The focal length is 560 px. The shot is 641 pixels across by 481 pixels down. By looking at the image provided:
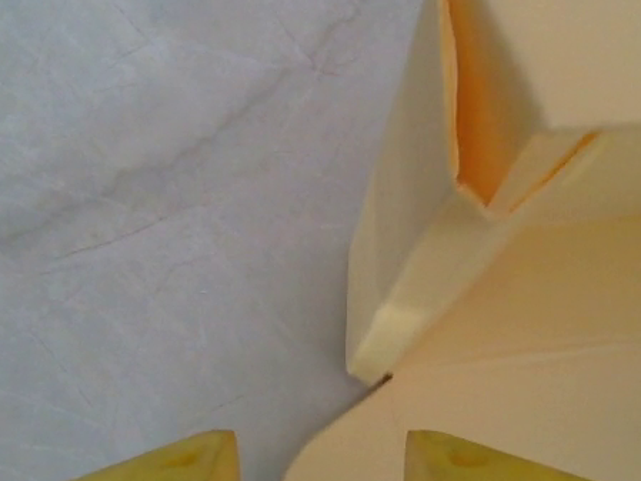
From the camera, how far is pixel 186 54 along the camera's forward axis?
179mm

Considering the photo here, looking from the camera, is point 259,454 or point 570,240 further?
point 570,240

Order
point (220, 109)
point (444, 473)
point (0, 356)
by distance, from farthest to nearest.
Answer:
point (220, 109), point (0, 356), point (444, 473)

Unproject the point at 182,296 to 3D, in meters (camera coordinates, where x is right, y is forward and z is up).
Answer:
(-0.040, 0.160, -0.016)

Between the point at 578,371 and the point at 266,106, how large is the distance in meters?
0.124

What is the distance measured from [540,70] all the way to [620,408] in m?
0.133

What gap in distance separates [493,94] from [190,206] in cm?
11.4

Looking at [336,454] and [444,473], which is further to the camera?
[336,454]

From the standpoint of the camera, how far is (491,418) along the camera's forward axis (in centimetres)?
15.8

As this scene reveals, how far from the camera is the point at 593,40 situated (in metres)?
0.069

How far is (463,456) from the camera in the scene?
7.8 centimetres

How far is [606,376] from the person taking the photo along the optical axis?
16.4cm

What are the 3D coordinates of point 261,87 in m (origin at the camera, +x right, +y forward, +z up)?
(-0.019, 0.179, 0.049)

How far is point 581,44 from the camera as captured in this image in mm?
69

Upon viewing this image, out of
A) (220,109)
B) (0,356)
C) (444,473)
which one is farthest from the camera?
(220,109)

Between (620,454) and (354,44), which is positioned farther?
(354,44)

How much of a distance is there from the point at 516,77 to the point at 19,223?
0.144 m

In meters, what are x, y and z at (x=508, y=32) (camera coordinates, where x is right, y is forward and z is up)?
(0.023, 0.068, 0.025)

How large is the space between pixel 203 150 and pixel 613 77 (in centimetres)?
12.7

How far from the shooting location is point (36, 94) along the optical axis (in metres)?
0.169

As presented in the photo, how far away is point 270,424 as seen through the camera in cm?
15.4

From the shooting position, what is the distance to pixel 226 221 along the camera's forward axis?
16.7cm
